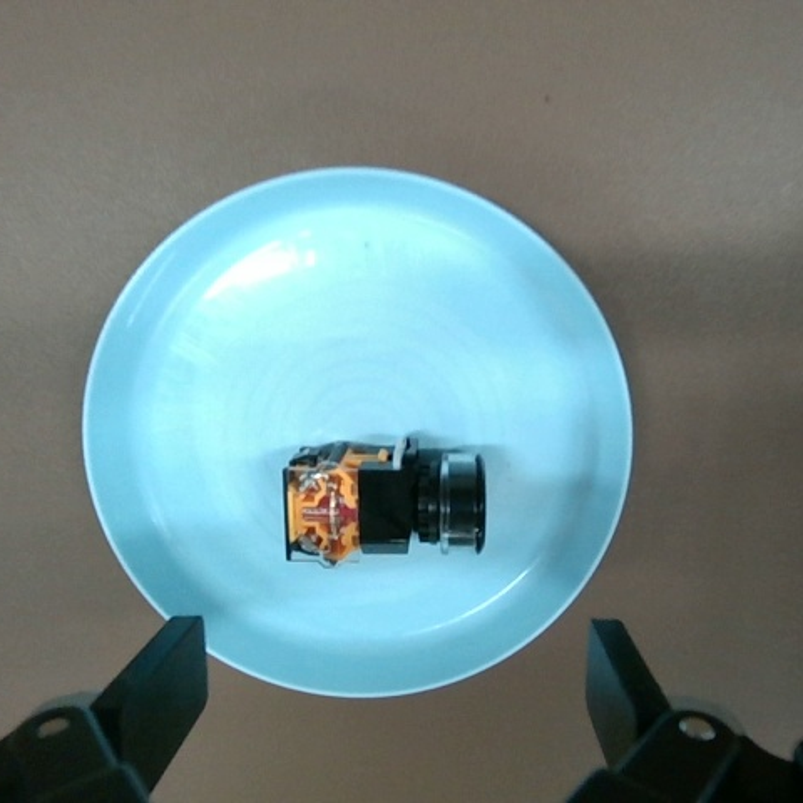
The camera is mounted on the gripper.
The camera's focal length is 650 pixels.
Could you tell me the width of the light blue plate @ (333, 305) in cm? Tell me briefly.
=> About 19 cm across.
